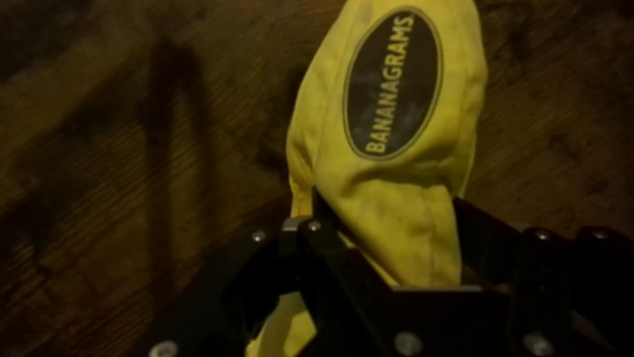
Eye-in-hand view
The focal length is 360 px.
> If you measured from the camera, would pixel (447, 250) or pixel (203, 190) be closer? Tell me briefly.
Closer: pixel (447, 250)
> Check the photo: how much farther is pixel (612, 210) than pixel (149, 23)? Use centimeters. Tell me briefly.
Roughly 2.5 cm.
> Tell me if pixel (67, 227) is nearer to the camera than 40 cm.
yes
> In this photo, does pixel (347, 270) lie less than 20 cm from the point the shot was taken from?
yes
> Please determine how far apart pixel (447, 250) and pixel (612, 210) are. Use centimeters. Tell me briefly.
The distance is about 11.6 cm.
